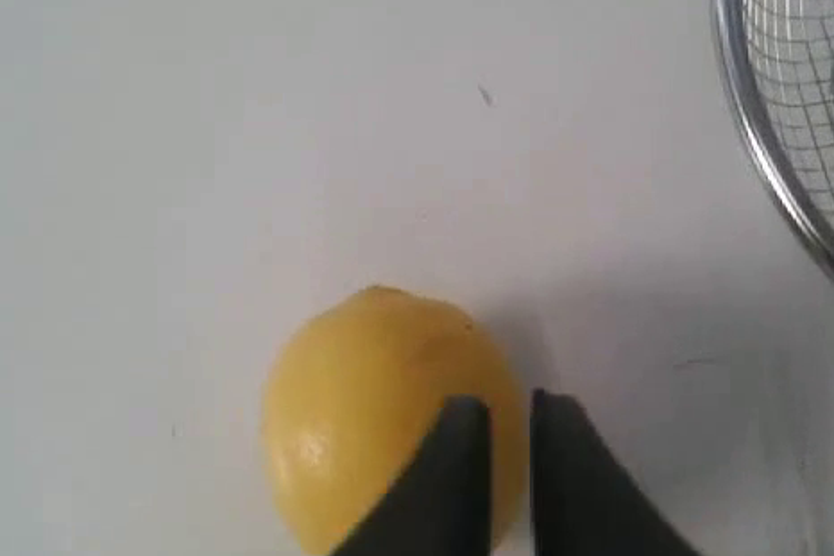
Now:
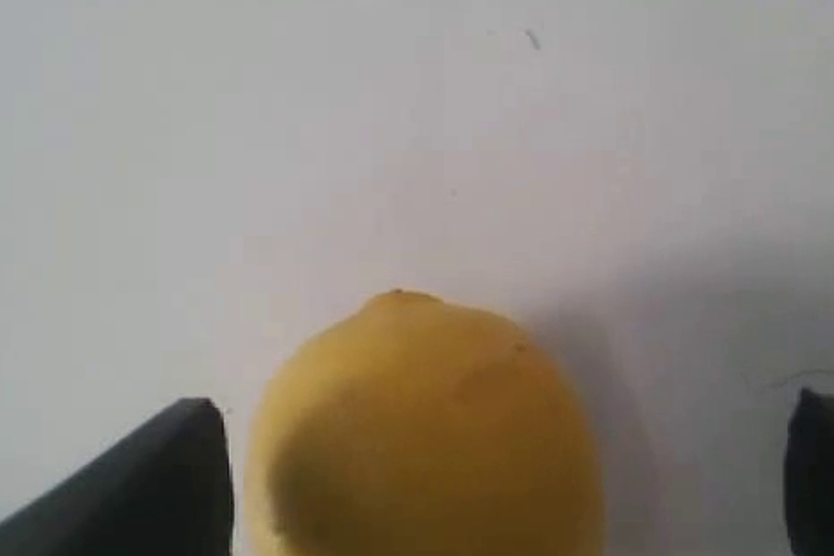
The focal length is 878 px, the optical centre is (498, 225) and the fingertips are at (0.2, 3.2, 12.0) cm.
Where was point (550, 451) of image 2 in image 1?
[485, 396]
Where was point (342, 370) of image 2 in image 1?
[331, 342]
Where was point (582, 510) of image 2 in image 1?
[507, 439]
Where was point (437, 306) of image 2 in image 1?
[405, 298]
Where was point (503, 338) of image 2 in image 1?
[455, 320]
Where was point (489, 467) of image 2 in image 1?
[438, 407]
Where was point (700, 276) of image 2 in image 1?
[613, 282]
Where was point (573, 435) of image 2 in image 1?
[504, 386]
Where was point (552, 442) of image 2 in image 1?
[486, 390]
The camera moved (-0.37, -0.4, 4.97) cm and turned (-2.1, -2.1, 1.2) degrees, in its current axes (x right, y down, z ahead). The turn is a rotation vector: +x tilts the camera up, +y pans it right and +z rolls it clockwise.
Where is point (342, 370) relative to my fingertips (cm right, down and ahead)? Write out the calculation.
Match in image 1: (331, 342)
Lens distortion: small
With the camera's turn undone = (331, 342) rotated by (2.1, 2.1, -1.2) degrees = (367, 312)
Parallax in y = 312 - 370 = -58 px
Pixels from centre = 312 - 225 = 87 px
Depth = (focal length * move down - pixels from centre * move ahead) / parallax = (878 * (-0.4) - 87 * 4.97) / (-58) = (-351.2 - 432.39) / (-58) = -783.59 / (-58) = 13.5 cm
Right of the camera = (x - centre x) * depth / focal length = (342 - 498) * 13.5 / 878 = -2.4 cm
Down from the camera = (y - centre y) * depth / focal length = (370 - 225) * 13.5 / 878 = 2.2 cm
From the fingertips = (right, down, depth) - fingertips = (-2.4, 2.2, 13.5) - (0.2, 3.2, 12.0) = (-2.6, -1.0, 1.5) cm
Is that point where the fingertips would close? no
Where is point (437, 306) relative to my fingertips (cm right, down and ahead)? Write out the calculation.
Match in image 1: (405, 298)
Lens distortion: small
With the camera's turn undone = (405, 298) rotated by (2.1, 2.1, -1.2) degrees = (439, 267)
Parallax in y = 267 - 306 = -39 px
Pixels from centre = 267 - 225 = 42 px
Depth = (focal length * move down - pixels from centre * move ahead) / parallax = (878 * (-0.4) - 42 * 4.97) / (-39) = (-351.2 - 208.74) / (-39) = -559.94 / (-39) = 14.4 cm
Right of the camera = (x - centre x) * depth / focal length = (437 - 498) * 14.4 / 878 = -1.0 cm
Down from the camera = (y - centre y) * depth / focal length = (306 - 225) * 14.4 / 878 = 1.3 cm
From the fingertips = (right, down, depth) - fingertips = (-1.0, 1.3, 14.4) - (0.2, 3.2, 12.0) = (-1.2, -1.9, 2.4) cm
Is that point where the fingertips would close? no
